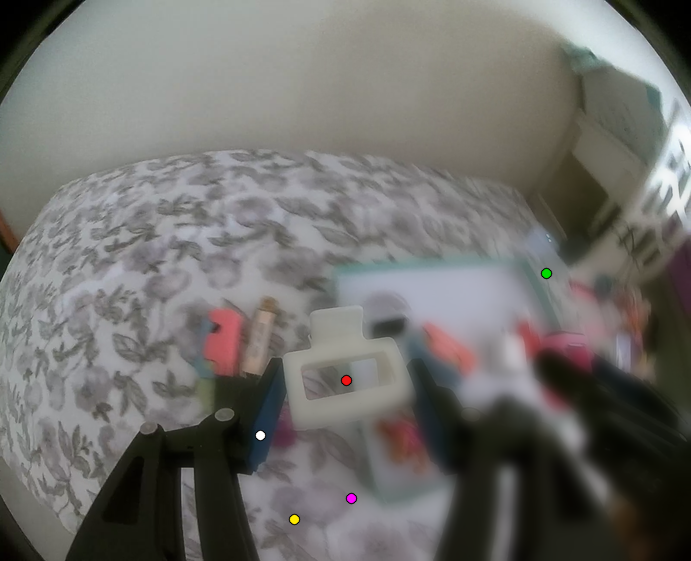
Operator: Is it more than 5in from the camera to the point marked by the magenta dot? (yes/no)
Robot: yes
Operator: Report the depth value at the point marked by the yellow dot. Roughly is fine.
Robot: about 7in
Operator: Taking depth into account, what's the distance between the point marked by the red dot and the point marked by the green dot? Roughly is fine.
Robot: about 15in
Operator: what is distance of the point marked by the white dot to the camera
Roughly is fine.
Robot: about 3in
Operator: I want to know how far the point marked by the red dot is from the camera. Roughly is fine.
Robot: about 10in
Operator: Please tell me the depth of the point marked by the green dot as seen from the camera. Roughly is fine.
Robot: about 14in
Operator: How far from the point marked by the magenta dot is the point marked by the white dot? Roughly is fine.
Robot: about 7in
